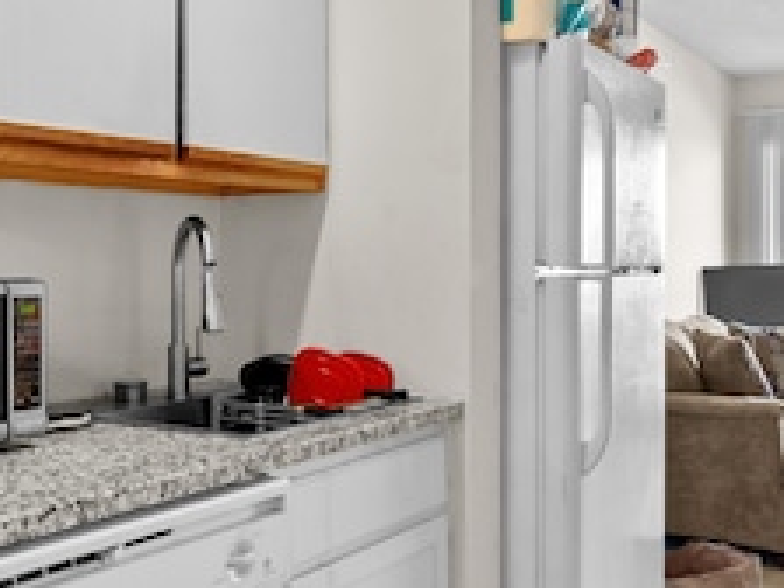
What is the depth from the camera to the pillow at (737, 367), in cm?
437.9
